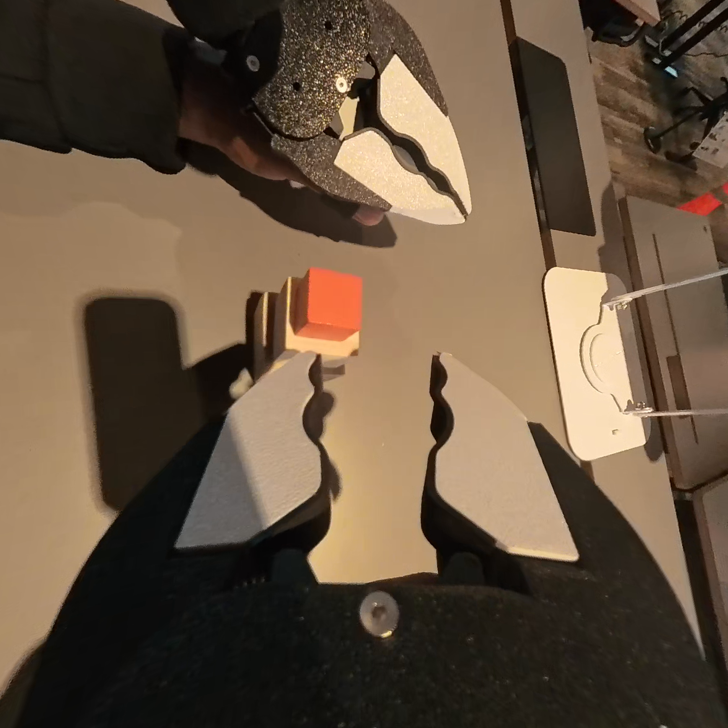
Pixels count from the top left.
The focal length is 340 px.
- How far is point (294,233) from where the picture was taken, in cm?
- Point (294,233) sits about 27.3cm away.
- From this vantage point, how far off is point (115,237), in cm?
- 22.3cm.
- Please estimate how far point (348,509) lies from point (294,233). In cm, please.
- 21.9cm or so.
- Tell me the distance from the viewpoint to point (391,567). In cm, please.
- 25.9cm from the camera.
